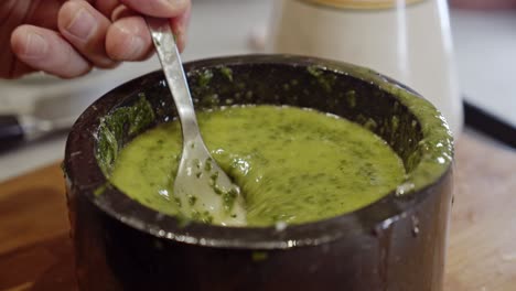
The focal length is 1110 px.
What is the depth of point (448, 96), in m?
0.550
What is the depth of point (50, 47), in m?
0.484
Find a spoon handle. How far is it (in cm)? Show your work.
Pixel: (174, 74)
Edge pixels: (156, 18), (194, 138)
Size in pixels = √((194 − 156)² + (138 − 18)²) = 126 px
Real size ≈ 5.2 cm
Distance from the camera = focal length × real size / size in pixels = 1110 × 5.2 / 126 = 45.8 cm
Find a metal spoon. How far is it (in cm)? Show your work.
Pixel: (195, 157)
Edge pixels: (153, 18), (217, 223)
Size in pixels = √((217 − 153)² + (223 − 18)²) = 215 px
Real size ≈ 8.6 cm
Distance from the camera = focal length × real size / size in pixels = 1110 × 8.6 / 215 = 44.4 cm
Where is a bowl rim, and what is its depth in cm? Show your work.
Pixel: (228, 236)
Edge pixels: (63, 163), (440, 186)
Size in pixels = √((440 − 63)² + (186 − 163)²) = 378 px
Real size ≈ 12.7 cm
Distance from the camera = focal length × real size / size in pixels = 1110 × 12.7 / 378 = 37.3 cm
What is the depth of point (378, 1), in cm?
51.8
